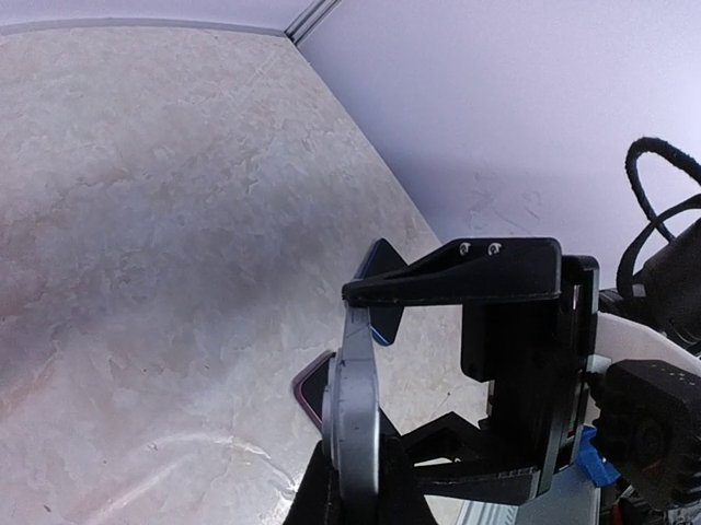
1. depth from camera for the spot at pixel (357, 397)
Answer in a sentence.
In this image, the depth of the spot at pixel (357, 397) is roughly 6.8 cm.
2. How much extra depth does the spot at pixel (82, 427) have over the spot at pixel (619, 377)? Answer in a sentence.
Along the optical axis, the spot at pixel (82, 427) is offset behind the spot at pixel (619, 377) by 7.9 cm.
3. Taking 130 cm as the threshold, is the spot at pixel (461, 24) beyond it from the camera? (yes/no)
no
4. The spot at pixel (652, 172) — depth? Answer in a sentence.
Seen from the camera, the spot at pixel (652, 172) lies at a depth of 51.3 cm.
5. So is the spot at pixel (462, 58) further from the camera than 30 cm, would you say? (yes/no)
yes
